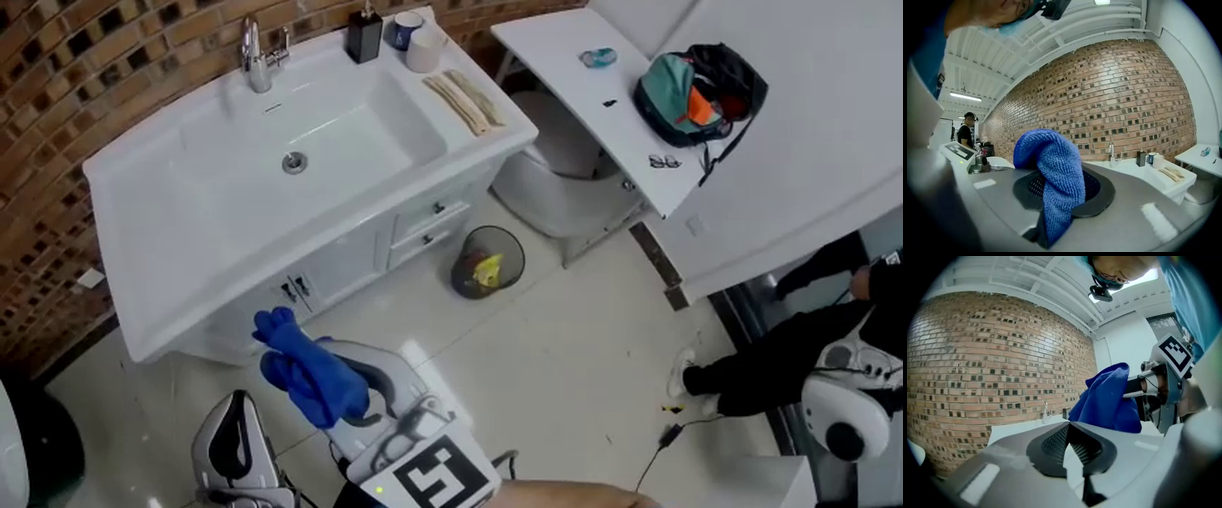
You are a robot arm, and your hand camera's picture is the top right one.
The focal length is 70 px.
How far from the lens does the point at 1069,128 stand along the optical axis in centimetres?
86.3

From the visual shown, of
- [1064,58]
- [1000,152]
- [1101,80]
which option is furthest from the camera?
[1000,152]

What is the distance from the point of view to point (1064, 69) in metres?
0.954

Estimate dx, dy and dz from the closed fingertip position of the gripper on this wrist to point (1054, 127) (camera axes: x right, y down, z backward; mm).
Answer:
(-145, -26, -856)

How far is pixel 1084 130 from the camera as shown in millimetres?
786

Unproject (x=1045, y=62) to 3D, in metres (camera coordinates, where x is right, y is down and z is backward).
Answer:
(-0.384, -1.213, -1.150)

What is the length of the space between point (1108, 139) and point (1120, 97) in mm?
453

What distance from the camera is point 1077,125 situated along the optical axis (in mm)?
827

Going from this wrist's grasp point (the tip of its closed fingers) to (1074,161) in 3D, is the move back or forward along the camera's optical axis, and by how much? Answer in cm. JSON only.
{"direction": "back", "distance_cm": 4.7}

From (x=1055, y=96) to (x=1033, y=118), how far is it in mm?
493

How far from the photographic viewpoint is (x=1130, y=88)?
586mm

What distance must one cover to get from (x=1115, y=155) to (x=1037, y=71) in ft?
6.076

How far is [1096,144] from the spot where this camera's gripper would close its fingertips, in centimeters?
71.3

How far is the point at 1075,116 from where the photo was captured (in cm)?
84.0

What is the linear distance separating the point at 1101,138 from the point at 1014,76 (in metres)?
2.552

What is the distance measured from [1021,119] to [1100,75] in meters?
1.453

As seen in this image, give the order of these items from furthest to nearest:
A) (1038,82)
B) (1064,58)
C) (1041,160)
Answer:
(1038,82)
(1064,58)
(1041,160)

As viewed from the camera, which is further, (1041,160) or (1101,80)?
(1101,80)

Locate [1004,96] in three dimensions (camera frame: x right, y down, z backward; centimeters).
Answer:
(-201.4, -95.3, -193.8)

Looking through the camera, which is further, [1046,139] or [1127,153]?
[1127,153]

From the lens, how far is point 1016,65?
1.253 metres

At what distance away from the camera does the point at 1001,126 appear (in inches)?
71.34

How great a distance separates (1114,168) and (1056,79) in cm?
130.2

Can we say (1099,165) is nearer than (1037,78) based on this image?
Yes

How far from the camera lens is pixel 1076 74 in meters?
0.866

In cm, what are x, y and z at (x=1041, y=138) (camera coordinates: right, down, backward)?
(-2.1, 1.2, -6.2)

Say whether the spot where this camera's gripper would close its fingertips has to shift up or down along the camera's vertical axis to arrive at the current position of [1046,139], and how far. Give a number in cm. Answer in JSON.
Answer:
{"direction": "up", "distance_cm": 4.0}
